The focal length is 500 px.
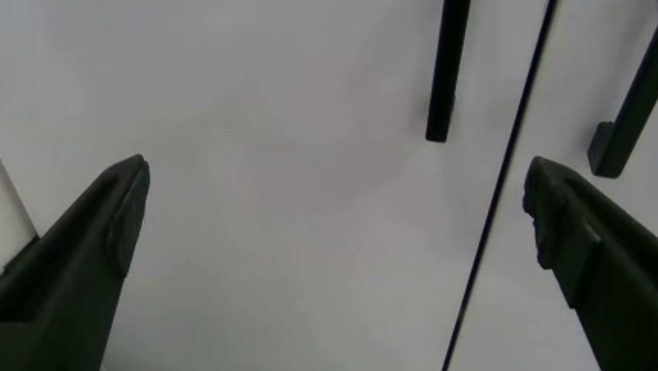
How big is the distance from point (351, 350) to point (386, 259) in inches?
4.86

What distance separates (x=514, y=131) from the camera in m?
0.26

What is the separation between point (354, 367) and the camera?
441 millimetres

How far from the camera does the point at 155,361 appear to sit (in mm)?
554

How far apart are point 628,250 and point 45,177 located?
417 mm

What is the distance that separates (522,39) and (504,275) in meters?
0.16

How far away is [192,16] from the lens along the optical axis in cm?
25.9

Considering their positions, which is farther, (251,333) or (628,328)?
(251,333)

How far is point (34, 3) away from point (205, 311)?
0.939 ft

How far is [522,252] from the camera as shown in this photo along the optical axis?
30.4cm

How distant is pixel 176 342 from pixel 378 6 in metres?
0.41

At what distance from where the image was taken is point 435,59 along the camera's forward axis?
240 millimetres

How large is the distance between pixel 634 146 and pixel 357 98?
0.13 meters

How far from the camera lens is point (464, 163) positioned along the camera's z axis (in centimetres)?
27.5

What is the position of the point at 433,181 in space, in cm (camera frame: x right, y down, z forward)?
(5.9, -0.2, 28.8)

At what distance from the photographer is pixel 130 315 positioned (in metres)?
0.50

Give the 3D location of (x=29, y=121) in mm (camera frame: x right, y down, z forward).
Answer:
(-220, -47, 356)

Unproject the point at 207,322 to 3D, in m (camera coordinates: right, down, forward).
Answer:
(-0.115, 0.129, 0.464)

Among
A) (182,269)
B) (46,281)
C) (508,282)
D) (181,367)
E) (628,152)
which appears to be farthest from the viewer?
(181,367)

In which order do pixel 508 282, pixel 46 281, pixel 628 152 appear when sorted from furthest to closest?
1. pixel 508 282
2. pixel 628 152
3. pixel 46 281

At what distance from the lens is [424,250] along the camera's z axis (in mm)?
326

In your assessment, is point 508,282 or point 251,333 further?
point 251,333

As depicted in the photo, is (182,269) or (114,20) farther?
(182,269)
